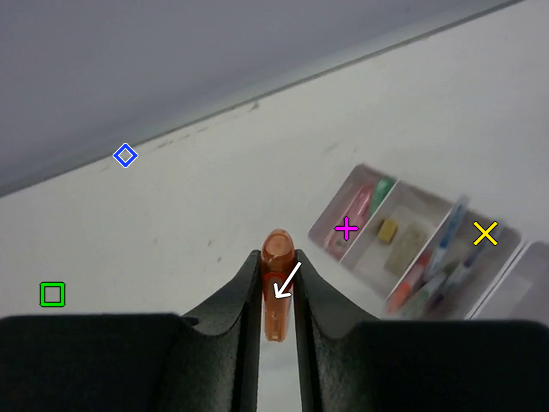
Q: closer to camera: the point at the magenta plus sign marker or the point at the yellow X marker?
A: The point at the yellow X marker
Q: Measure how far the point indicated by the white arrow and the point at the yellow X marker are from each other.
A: Around 18.5cm
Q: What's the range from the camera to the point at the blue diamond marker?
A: Around 53.5cm
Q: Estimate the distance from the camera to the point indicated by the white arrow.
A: Around 13.6cm
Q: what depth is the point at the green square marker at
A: Around 52.7cm
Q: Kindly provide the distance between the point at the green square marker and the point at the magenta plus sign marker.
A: Around 48.2cm
